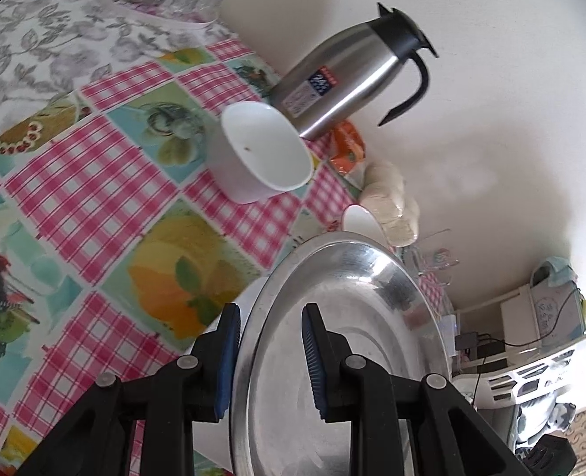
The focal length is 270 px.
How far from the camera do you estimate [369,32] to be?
30.2 centimetres

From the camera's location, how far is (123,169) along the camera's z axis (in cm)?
20.7

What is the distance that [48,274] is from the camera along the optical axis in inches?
5.33

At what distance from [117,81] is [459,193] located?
0.711 meters

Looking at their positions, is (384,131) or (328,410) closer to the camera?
(328,410)

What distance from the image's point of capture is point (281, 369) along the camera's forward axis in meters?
0.131

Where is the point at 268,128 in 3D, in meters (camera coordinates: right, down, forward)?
(-0.028, -0.132, 0.308)

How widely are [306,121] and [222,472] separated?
1.555ft

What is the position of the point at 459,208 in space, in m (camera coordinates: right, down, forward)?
(0.431, -0.077, 0.601)

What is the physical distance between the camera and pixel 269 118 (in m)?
0.299

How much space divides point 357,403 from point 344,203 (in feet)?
1.321

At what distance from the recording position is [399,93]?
1.567 feet

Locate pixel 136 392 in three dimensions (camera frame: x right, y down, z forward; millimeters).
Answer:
(-47, 48, 64)

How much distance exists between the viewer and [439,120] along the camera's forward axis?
1.593 ft

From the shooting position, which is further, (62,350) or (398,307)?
(398,307)

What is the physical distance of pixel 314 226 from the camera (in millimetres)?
371

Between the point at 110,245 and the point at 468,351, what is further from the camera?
the point at 468,351

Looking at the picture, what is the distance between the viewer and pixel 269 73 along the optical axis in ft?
1.516

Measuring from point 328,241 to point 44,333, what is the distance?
20.6 cm

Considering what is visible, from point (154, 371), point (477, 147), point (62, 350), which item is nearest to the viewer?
point (62, 350)

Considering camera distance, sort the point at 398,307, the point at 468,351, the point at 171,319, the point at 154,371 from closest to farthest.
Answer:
1. the point at 154,371
2. the point at 171,319
3. the point at 398,307
4. the point at 468,351

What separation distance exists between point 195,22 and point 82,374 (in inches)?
21.17

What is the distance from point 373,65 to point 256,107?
20.2 cm
